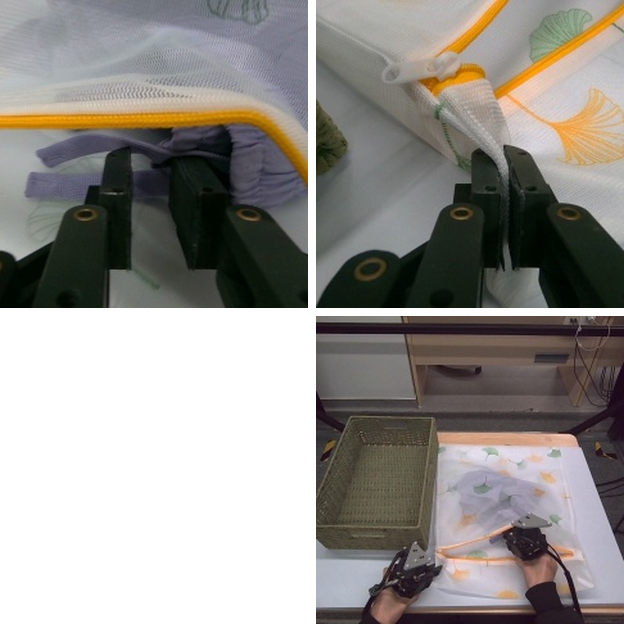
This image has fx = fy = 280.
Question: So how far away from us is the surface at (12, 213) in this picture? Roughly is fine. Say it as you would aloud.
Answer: Eleven centimetres.

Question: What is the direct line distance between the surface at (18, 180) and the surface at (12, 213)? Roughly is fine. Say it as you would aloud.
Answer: Two centimetres.

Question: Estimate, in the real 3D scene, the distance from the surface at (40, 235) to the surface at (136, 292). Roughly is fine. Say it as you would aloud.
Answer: Four centimetres.

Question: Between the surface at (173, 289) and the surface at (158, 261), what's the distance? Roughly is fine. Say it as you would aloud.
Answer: Two centimetres.

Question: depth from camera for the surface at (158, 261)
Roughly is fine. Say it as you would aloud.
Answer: Nine centimetres.

